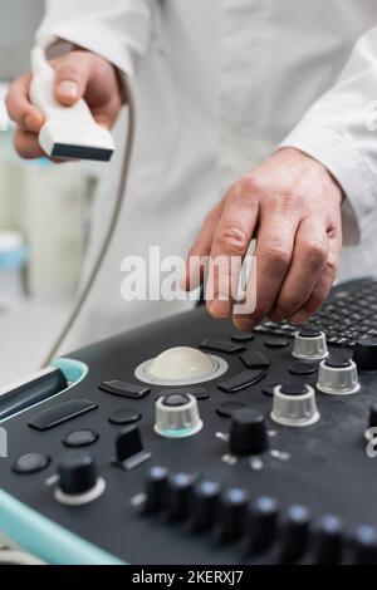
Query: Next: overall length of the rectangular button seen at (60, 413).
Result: around 3.8 centimeters
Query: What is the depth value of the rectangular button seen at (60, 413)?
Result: The depth is 54.9 centimeters.
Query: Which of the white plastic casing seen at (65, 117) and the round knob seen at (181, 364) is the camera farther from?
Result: The white plastic casing, I'd say.
